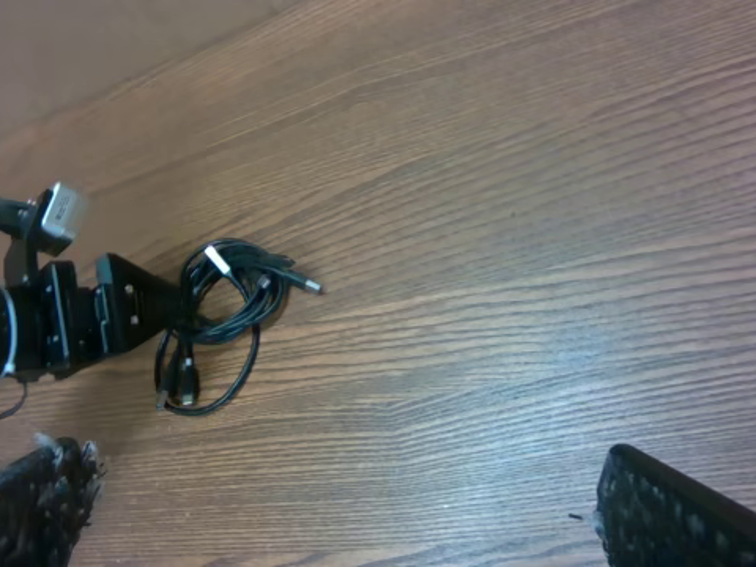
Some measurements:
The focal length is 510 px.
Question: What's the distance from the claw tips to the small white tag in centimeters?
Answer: Around 36.1 cm.

